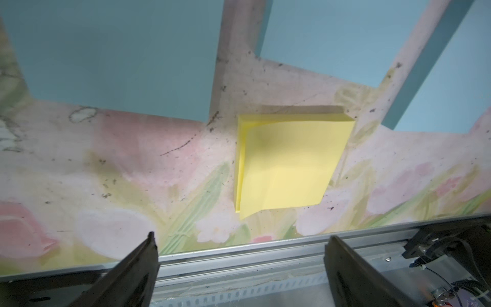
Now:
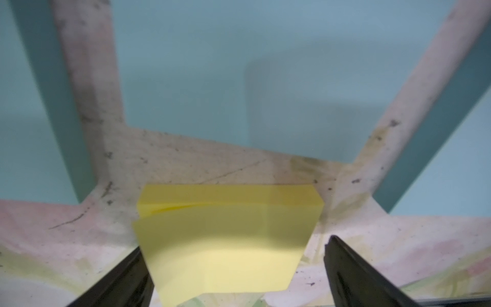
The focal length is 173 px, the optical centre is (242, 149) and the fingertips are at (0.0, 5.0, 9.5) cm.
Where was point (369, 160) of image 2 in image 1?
[381, 93]
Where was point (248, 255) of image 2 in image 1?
[300, 169]
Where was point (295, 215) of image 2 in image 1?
[337, 131]
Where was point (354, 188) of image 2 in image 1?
[370, 117]
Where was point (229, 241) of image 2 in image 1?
[291, 155]
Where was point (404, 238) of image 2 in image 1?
[397, 161]
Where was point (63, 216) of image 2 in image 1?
[174, 143]
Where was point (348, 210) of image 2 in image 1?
[365, 135]
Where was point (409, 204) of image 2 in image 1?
[405, 121]
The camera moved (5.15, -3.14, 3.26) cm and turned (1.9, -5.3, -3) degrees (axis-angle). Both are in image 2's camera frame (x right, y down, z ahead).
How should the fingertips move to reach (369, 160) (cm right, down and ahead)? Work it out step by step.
In image 1: (381, 93)
Lens distortion: small, but non-square pixels can throw off triangulation
Depth by eye: about 7.7 cm
Right of the camera = (x - centre x) * depth / focal length = (369 - 242) * 7.7 / 173 = 5.7 cm
Down from the camera = (y - centre y) * depth / focal length = (160 - 149) * 7.7 / 173 = 0.5 cm
From the fingertips = (right, down, depth) - fingertips = (5.7, 0.5, 7.7) - (0.0, 5.0, 9.5) = (5.7, -4.5, -1.8) cm
Would closing now pinch that exact spot? no
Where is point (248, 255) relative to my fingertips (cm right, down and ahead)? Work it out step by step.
In image 1: (300, 169)
Lens distortion: small
Without the rotation = (300, 169) rotated by (-1.9, 5.3, 3) degrees = (317, 179)
Shift in y = 179 - 255 = -76 px
Pixels from centre = 179 - 149 = 30 px
Depth = (focal length * move down - pixels from centre * move ahead) / shift = (173 * (-3.14) - 30 * 3.26) / (-76) = (-543.22 - 97.8) / (-76) = -641.02 / (-76) = 8.4 cm
Right of the camera: about 0.3 cm
Down from the camera: about 4.9 cm
From the fingertips = (right, down, depth) - fingertips = (0.3, 4.9, 8.4) - (0.0, 5.0, 9.5) = (0.3, -0.1, -1.1) cm
Would closing now pinch that exact spot? yes
